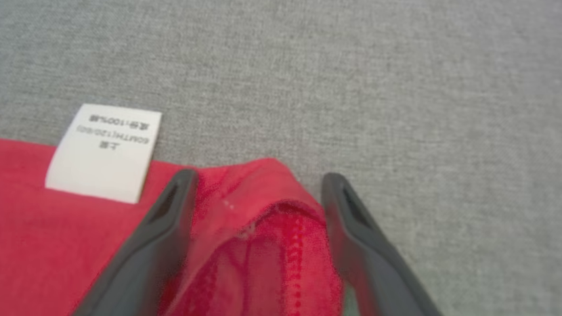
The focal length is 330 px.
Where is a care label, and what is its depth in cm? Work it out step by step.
Pixel: (105, 152)
Edges: (60, 142), (151, 159)
Apparent size = √((151 - 60)² + (159 - 142)²) = 93 px
Actual size ≈ 2.9 cm
Distance from the camera = focal length × actual size / apparent size = 330 × 2.9 / 93 = 10.3 cm
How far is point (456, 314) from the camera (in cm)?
8.7
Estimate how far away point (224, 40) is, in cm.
12.1
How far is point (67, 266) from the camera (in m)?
0.086
